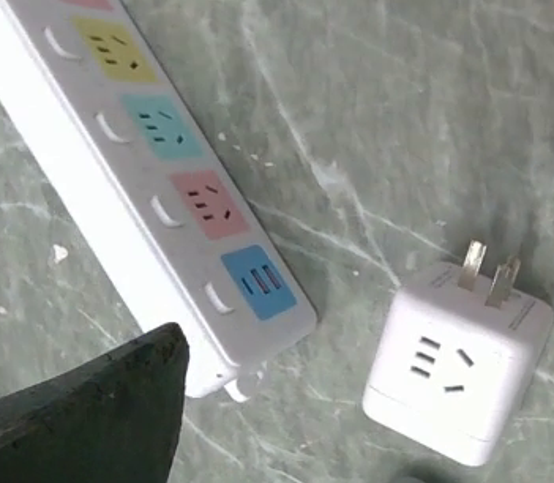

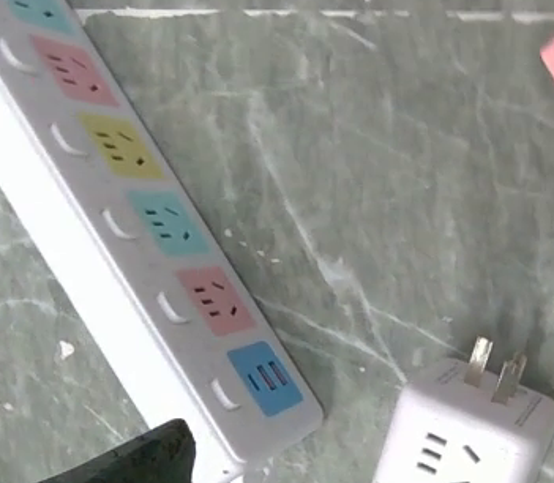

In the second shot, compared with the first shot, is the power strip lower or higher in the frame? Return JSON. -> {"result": "lower"}
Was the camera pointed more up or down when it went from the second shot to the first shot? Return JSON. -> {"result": "down"}
